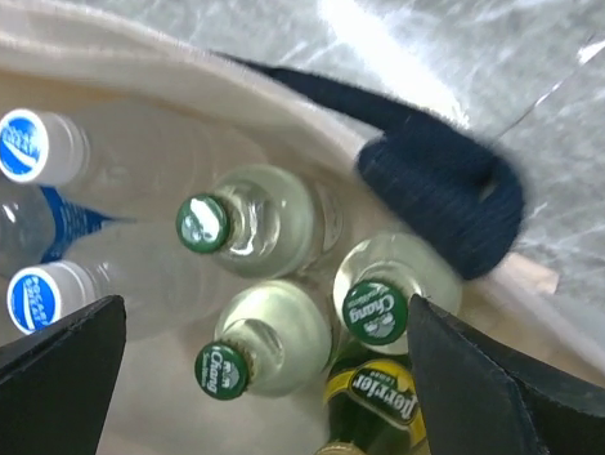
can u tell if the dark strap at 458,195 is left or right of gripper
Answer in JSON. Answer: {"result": "right"}
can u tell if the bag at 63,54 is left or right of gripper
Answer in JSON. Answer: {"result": "left"}
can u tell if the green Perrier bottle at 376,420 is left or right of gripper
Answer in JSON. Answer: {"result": "right"}
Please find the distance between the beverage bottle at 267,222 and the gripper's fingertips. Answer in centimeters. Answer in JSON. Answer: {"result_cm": 11.2}
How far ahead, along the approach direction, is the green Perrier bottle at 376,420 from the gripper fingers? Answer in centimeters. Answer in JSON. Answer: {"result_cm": 0.6}
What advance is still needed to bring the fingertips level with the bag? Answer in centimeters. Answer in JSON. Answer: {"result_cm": 7.8}
